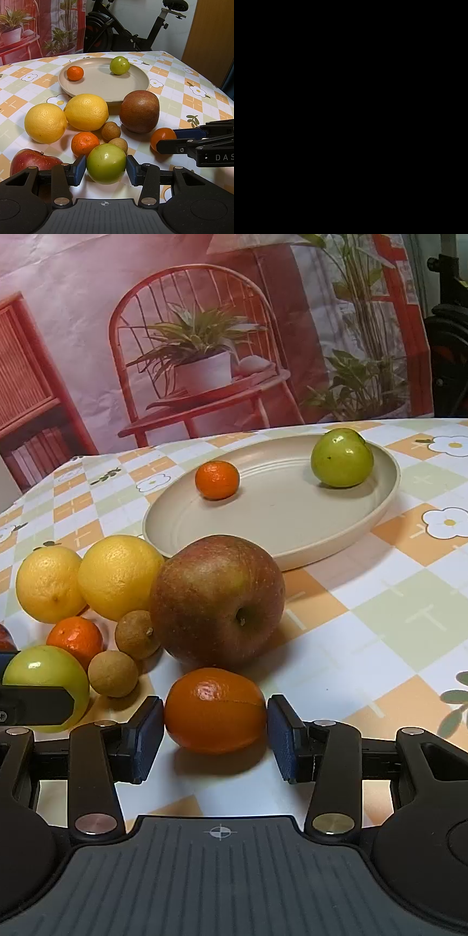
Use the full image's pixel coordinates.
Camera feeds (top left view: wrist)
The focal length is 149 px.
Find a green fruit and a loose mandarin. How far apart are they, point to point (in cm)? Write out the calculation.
Green fruit: at (106, 163), depth ≈ 13.5 cm
Loose mandarin: at (85, 143), depth ≈ 18.0 cm
Gap across the image ≈ 2.9 cm
Depth gap = 18.0 - 13.5 = 4.5 cm
Total distance = sqrt(gap across the image^2 + depth gap^2) = sqrt(2.9^2 + 4.5^2) = 5.4 cm
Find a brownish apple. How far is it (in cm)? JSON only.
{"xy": [140, 110], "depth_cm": 19.9}
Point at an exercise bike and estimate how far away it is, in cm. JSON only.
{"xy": [124, 41], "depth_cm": 115.3}
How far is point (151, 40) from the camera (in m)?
1.028
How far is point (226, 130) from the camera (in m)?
0.158
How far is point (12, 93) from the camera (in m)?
0.285
